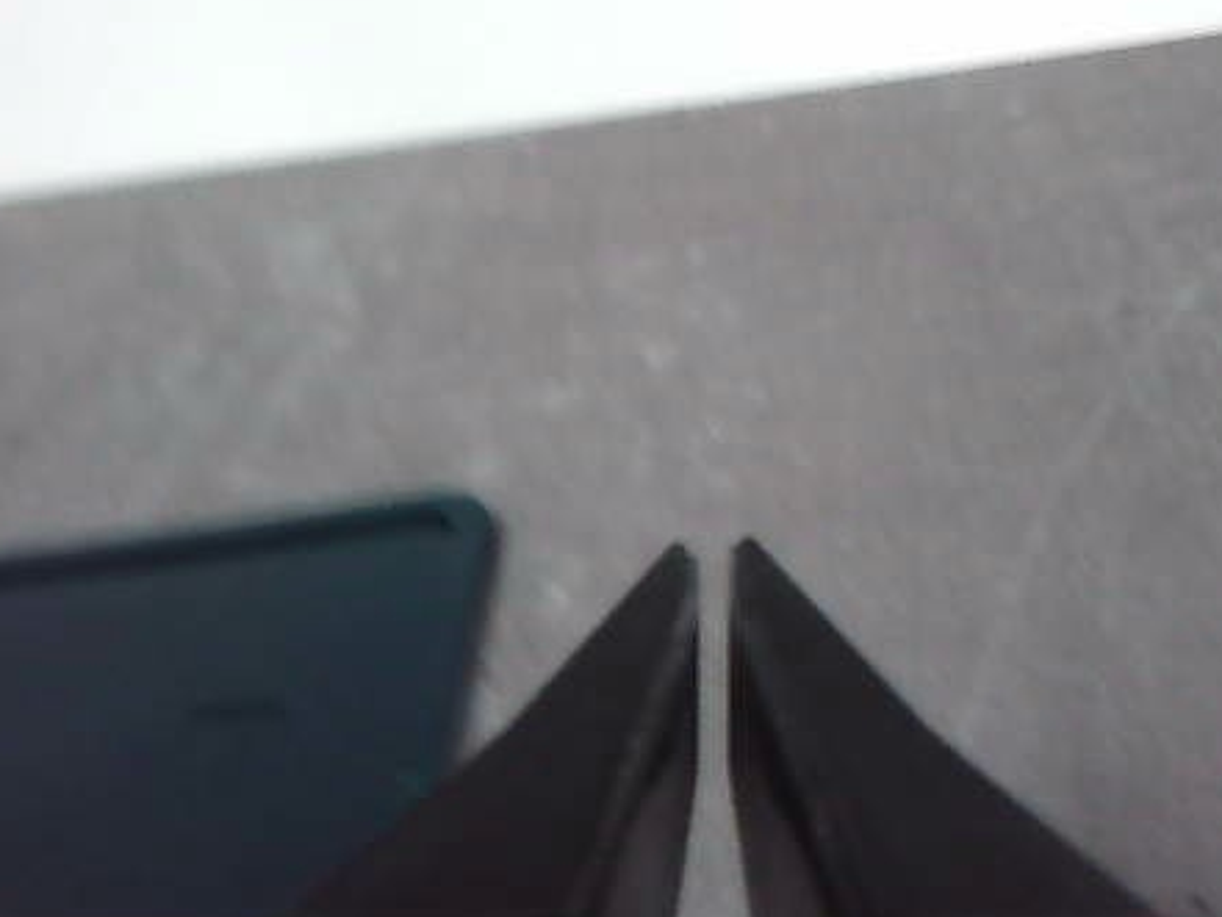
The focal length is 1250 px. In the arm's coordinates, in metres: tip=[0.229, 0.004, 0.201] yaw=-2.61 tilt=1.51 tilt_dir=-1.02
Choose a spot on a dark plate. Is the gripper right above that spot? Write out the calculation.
Dark plate: at (162, 688)
Where the gripper would land: below the picture
Offset right in the picture ≈ -0.199 m
Offset up in the picture ≈ 0.192 m
Picture right, in the arm's axes = (cos(yaw), sin(yaw)) = (cos(-2.61), sin(-2.61)) = (-0.862, -0.507)
Picture up, in the arm's axes = (-sin(yaw), cos(yaw)) = (0.507, -0.862)
Move = offset right × picture right + offset up × picture up = -0.199 × (-0.862, -0.507) + 0.192 × (0.507, -0.862) = (0.269, -0.065) m
Goal = tip + move = (0.229, 0.004) + (0.269, -0.065) = (0.498, -0.061) m
Distance to move = √(0.269² + (-0.065)²) = 0.277 m
Lined up (within 0.02 m)? 0.277 ≥ 0.02, so no
